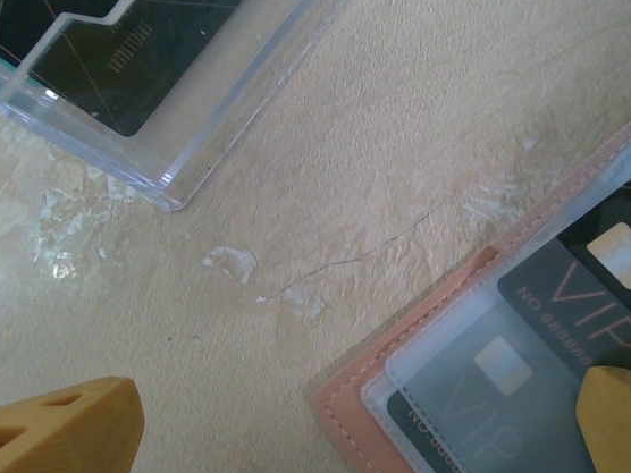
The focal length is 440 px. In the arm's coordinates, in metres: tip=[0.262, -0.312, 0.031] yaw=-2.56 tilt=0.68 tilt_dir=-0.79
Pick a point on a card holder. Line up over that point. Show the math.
Card holder: pixel (380, 456)
Spot straight below the gripper: (364, 382)
Error right in the picture ~ 0.004 m
Error up in the picture ~ -0.017 m
Picture right, in the arm's axes = (cos(yaw), sin(yaw)) = (cos(-2.56), sin(-2.56)) = (-0.836, -0.549)
Picture up, in the arm's axes = (-sin(yaw), cos(yaw)) = (0.549, -0.836)
Move = error right * picture right + error up * picture up = 0.004 * (-0.836, -0.549) + (-0.017) * (0.549, -0.836) = (-0.013, 0.012) m
Goal = tip + move = (0.262, -0.312) + (-0.013, 0.012) = (0.249, -0.300) m
Length of the move = sqrt((-0.013)**2 + 0.012**2) = 0.018 m
Lined up before moving (within 0.02 m)? 0.018 < 0.02, so yes
